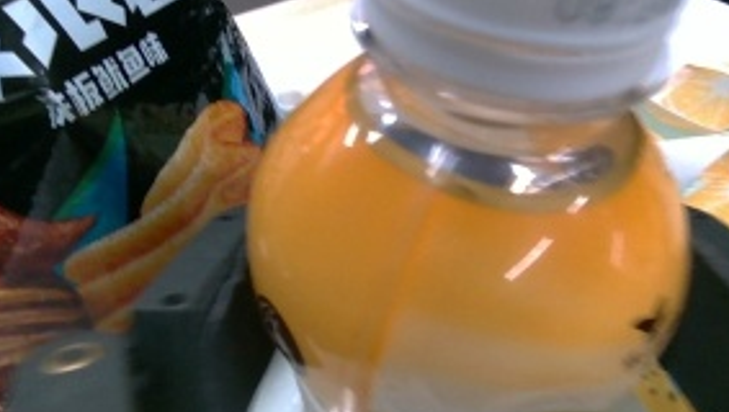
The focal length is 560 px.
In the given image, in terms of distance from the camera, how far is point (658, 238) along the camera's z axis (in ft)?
0.21

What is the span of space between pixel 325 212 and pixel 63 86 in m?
0.07

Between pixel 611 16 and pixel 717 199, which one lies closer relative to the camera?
pixel 611 16

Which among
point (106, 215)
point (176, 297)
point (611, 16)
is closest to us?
point (611, 16)

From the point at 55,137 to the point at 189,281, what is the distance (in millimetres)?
50

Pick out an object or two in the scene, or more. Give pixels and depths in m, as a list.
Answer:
- juice bottle [462, 266]: 0.060 m

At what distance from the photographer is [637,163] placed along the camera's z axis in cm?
6.4

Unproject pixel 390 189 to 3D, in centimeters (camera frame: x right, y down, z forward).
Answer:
(0.3, -0.2, 6.1)

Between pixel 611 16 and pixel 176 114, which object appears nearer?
pixel 611 16

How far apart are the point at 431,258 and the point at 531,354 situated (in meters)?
0.01

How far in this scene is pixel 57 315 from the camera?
126mm

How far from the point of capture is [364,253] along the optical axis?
0.206 feet

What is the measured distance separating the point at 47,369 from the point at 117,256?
0.07 metres

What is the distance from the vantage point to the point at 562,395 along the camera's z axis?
63mm

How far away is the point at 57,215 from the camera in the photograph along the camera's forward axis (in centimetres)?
11.2

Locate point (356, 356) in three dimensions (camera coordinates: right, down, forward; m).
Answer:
(-0.001, 0.018, 0.066)

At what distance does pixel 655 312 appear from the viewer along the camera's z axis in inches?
2.54

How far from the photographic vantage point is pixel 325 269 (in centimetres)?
6.5
